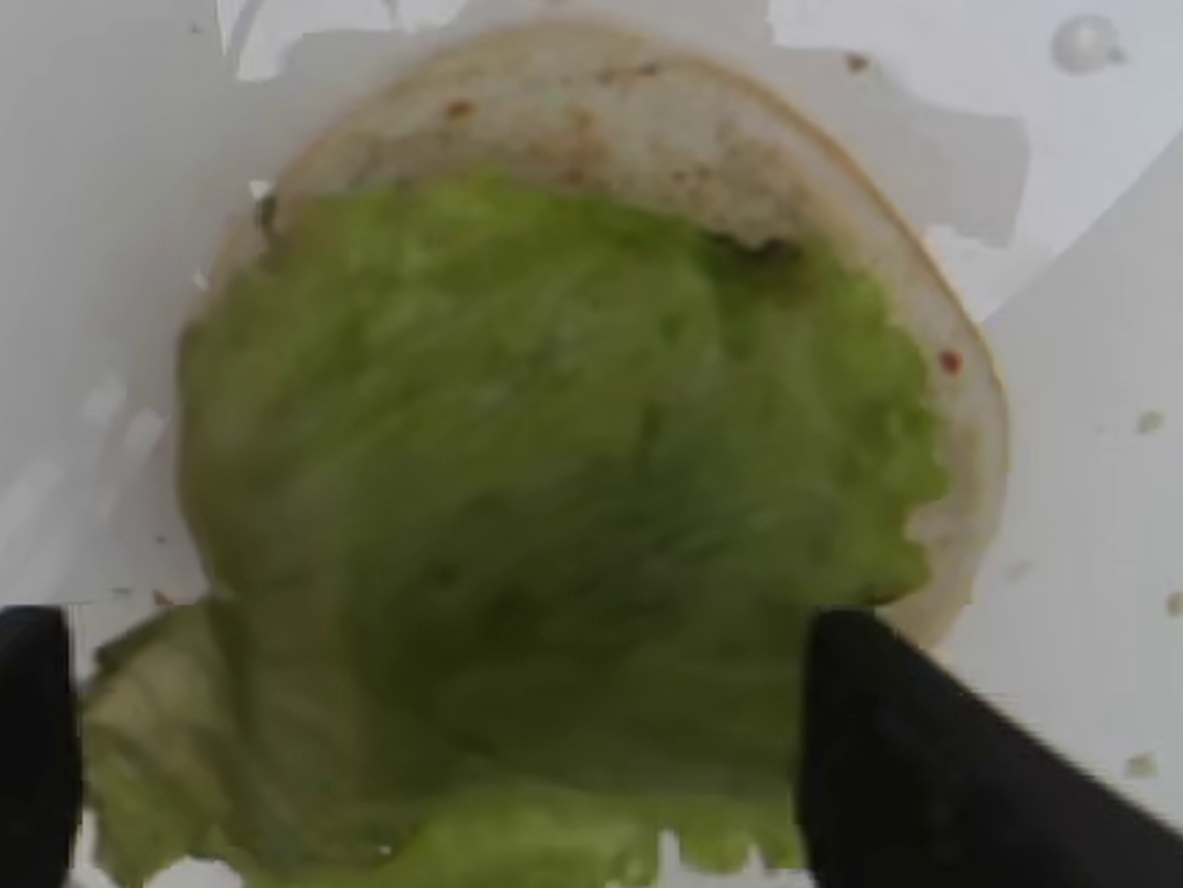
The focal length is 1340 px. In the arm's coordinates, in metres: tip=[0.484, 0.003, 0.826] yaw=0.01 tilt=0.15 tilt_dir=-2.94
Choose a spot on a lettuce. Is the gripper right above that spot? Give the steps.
Lettuce: at (521, 606)
Spot straight below the gripper: (450, 670)
Error right in the picture ≈ 0.006 m
Error up in the picture ≈ 0.007 m
Picture right, in the arm's axes = (cos(yaw), sin(yaw)) = (cos(0.01), sin(0.01)) = (1.000, 0.010)
Picture up, in the arm's axes = (-sin(yaw), cos(yaw)) = (-0.010, 1.000)
Move = error right × picture right + error up × picture up = 0.006 × (1.000, 0.010) + 0.007 × (-0.010, 1.000) = (0.006, 0.007) m
Goal = tip + move = (0.484, 0.003) + (0.006, 0.007) = (0.490, 0.010) m
Distance to move = √(0.006² + 0.007²) = 0.009 m
Lined up (within 0.02 m)? 0.009 < 0.02, so yes
